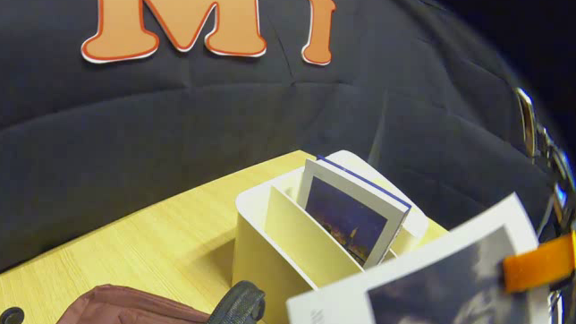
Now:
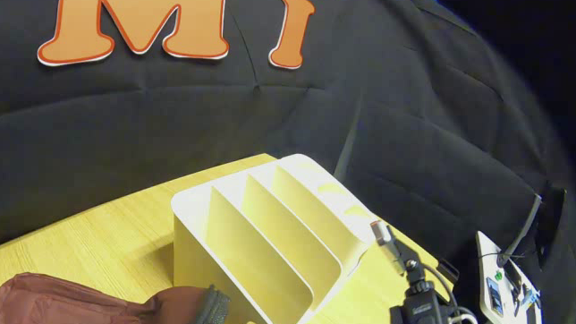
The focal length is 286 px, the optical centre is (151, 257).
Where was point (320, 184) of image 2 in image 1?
[370, 178]
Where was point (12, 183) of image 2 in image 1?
[58, 188]
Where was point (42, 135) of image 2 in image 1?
[88, 137]
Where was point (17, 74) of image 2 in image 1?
[59, 73]
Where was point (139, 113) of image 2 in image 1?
[184, 112]
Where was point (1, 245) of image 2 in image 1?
[44, 253]
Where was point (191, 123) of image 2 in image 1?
[233, 122]
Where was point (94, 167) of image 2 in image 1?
[141, 169]
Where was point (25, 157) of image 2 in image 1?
[71, 160]
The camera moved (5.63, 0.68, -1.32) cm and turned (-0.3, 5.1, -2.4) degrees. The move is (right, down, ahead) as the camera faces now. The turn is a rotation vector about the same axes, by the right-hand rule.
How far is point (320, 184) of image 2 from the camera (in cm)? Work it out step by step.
Same point in image 1: (370, 178)
Lens distortion: too large to triangulate
Depth ≈ 47.4 cm
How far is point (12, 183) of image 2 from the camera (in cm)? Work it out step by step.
Same point in image 1: (58, 188)
Lens distortion: too large to triangulate
Depth ≈ 47.4 cm
